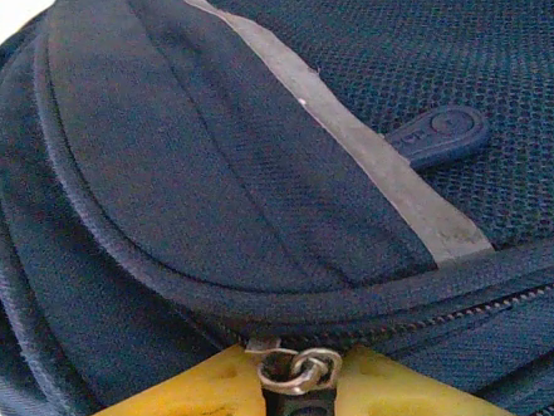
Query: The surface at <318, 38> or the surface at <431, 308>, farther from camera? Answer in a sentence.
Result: My answer is the surface at <318, 38>.
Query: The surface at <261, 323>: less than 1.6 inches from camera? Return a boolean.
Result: false
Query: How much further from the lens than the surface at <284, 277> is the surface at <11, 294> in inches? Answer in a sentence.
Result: The gap is 1.4 inches.
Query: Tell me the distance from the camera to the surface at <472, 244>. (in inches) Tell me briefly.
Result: Maybe 3.5 inches.
